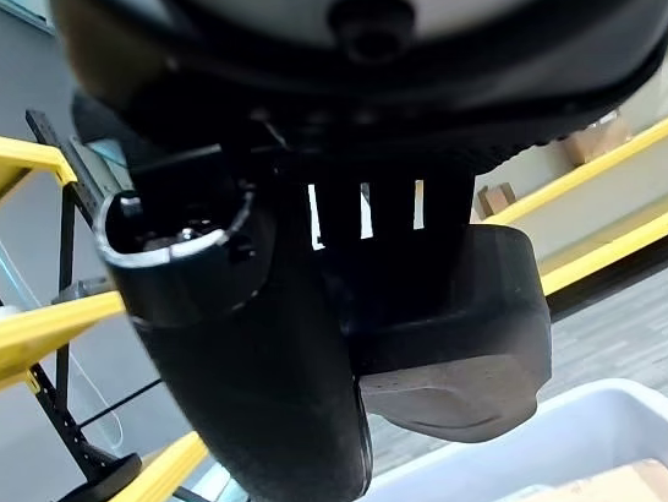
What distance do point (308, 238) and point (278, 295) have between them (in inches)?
0.47

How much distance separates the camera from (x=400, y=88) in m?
0.05

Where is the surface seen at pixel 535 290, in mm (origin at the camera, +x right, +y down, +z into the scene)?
(54, 11, 96)

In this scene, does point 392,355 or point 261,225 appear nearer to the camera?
point 261,225

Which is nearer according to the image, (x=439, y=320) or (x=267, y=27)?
(x=267, y=27)

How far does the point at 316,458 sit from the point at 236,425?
0.02m

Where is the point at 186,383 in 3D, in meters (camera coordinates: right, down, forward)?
(-0.027, 0.025, 0.068)

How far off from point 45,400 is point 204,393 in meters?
1.28

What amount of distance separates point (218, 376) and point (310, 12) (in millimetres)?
58

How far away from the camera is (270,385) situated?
0.07 metres

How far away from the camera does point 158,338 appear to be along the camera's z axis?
0.06 meters

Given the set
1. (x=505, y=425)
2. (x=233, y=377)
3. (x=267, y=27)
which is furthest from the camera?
(x=505, y=425)

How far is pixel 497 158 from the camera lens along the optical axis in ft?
0.23

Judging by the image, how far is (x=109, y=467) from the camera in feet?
2.62

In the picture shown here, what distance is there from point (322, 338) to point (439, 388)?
0.05 meters

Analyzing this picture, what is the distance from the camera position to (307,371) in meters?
0.07

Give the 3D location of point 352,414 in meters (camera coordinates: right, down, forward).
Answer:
(0.004, 0.036, 0.078)

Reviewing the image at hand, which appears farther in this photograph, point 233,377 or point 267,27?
point 233,377

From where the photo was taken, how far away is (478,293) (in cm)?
9.1

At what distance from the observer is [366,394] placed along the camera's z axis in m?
0.10

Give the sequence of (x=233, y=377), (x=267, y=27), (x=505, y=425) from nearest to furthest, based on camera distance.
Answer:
(x=267, y=27) < (x=233, y=377) < (x=505, y=425)

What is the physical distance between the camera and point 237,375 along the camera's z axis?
0.07m

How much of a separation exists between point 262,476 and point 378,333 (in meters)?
0.04
